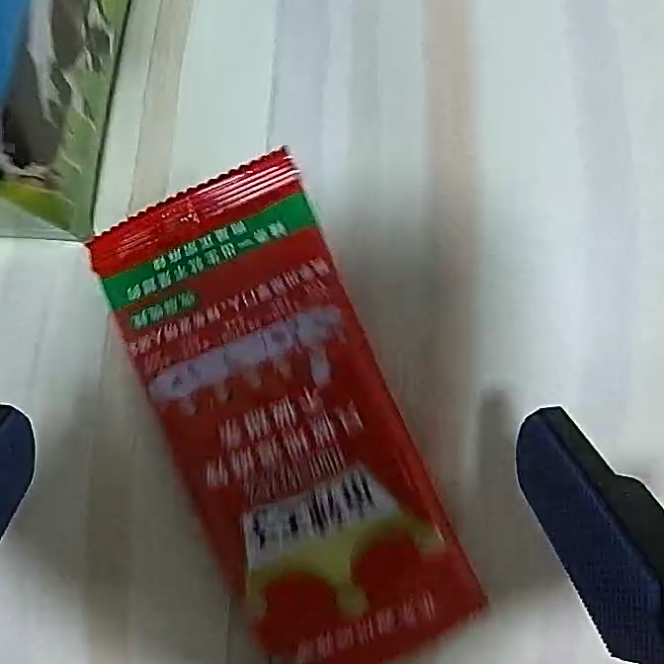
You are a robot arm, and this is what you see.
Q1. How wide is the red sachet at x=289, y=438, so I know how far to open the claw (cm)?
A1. About 6 cm.

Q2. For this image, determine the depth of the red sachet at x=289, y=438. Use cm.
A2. Roughly 15 cm.

